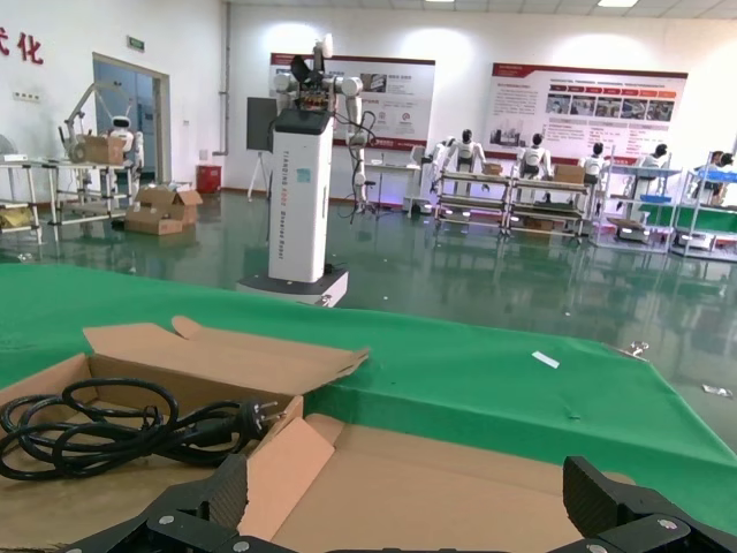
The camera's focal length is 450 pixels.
What depth would a depth sensor at the camera report for the spot at (268,457)?
A. 2.34 metres
B. 1.23 metres
C. 0.65 metres
D. 0.34 metres
Answer: D
Along the viewing direction, how far away is the spot at (275,60)?
A. 6.45 metres
B. 13.31 metres
C. 56.62 metres
D. 27.45 metres
Answer: A
From where this photo was taken, how far away is the spot at (7,226)?
A. 6.37 metres
B. 3.91 metres
Answer: B
